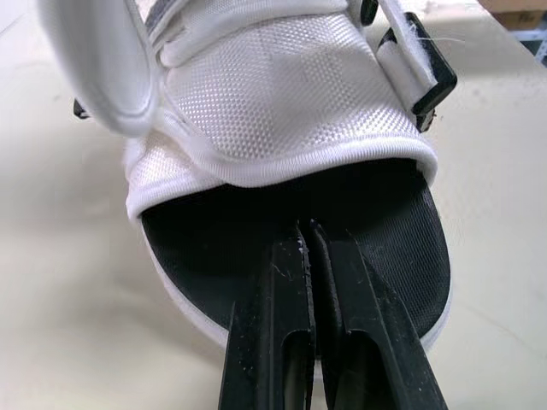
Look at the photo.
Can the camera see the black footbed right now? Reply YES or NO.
YES

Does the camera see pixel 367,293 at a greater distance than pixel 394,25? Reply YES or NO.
NO

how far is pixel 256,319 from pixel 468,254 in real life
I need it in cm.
8.9 centimeters

